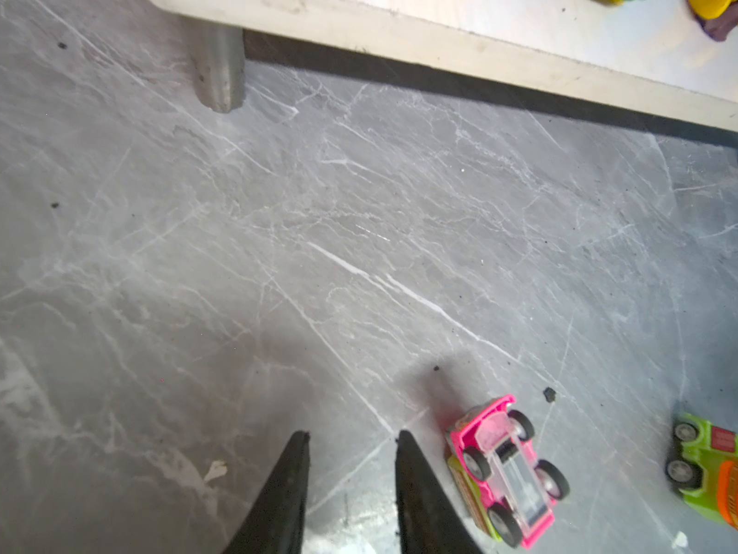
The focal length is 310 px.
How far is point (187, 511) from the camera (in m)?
0.110
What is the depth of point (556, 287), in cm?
18.6
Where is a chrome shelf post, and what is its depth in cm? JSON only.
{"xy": [217, 72], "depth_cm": 12.8}
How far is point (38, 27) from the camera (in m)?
0.131
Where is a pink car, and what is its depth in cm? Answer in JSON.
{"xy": [503, 472], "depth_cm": 11.5}
